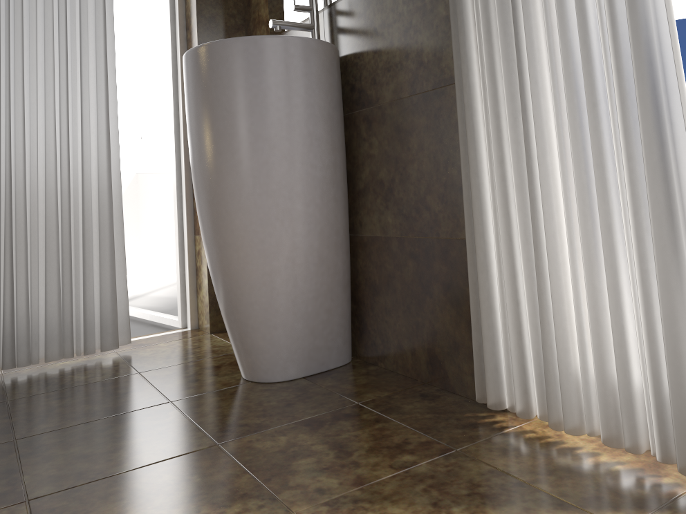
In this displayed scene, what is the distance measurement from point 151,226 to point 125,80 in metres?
0.74

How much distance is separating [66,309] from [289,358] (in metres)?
0.83

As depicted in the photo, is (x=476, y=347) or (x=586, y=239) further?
(x=476, y=347)

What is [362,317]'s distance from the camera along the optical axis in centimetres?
180

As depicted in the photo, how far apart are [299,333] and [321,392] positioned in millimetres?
161

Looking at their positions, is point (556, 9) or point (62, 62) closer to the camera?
point (556, 9)

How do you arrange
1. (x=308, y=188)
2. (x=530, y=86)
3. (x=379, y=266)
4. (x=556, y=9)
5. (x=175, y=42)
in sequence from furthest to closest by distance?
(x=175, y=42), (x=379, y=266), (x=308, y=188), (x=530, y=86), (x=556, y=9)

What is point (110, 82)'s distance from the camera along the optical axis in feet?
6.73

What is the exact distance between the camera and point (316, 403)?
4.91 ft

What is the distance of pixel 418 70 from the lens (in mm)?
1433

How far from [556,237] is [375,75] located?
0.73 m

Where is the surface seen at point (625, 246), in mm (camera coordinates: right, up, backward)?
(480, 19, -1034)

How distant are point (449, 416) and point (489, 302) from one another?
26 centimetres

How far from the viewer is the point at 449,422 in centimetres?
132

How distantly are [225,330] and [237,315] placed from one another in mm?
752

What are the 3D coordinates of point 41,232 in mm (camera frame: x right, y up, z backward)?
(-984, 82, -1992)

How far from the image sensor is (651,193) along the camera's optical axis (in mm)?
926

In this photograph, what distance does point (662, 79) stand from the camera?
35.9 inches

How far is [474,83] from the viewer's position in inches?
48.4

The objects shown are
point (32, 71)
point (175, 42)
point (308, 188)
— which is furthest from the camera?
point (175, 42)

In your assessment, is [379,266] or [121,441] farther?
[379,266]

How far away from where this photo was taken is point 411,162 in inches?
59.4

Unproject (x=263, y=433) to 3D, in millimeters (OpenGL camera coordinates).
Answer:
(-164, -353, -1342)
